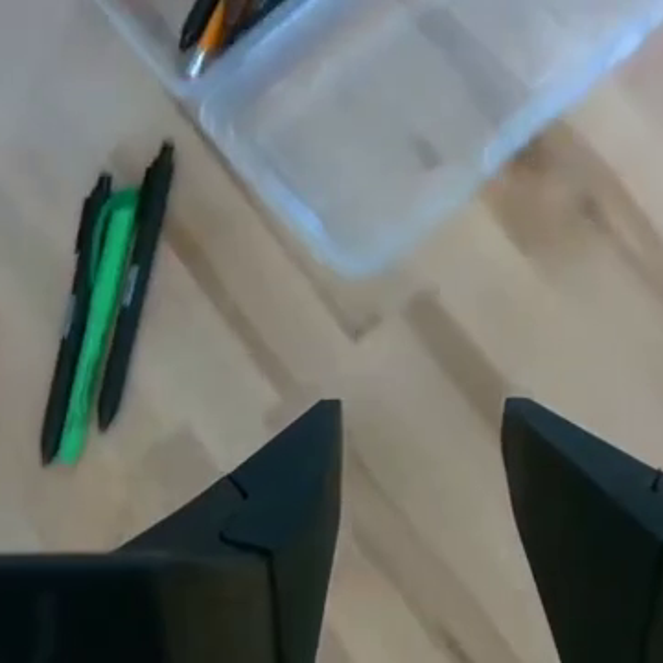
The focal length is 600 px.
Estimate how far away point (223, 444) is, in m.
0.284
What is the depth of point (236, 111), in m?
0.303
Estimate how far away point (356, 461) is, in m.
0.279
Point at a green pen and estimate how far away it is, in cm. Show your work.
Position in the image: (116, 218)
Edge pixels: (75, 462), (120, 193)
Apparent span = sqrt((120 - 75)**2 + (462 - 193)**2) = 273 px
Physical span ~ 13.2 cm
Distance = focal length * physical span / apparent span = 600 * 13.2 / 273 = 29.0 cm
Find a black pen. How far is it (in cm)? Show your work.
Position in the image: (157, 177)
Edge pixels: (108, 428), (164, 145)
Apparent span = sqrt((164 - 108)**2 + (428 - 145)**2) = 288 px
Physical span ~ 14.1 cm
Distance = focal length * physical span / apparent span = 600 * 14.1 / 288 = 29.4 cm
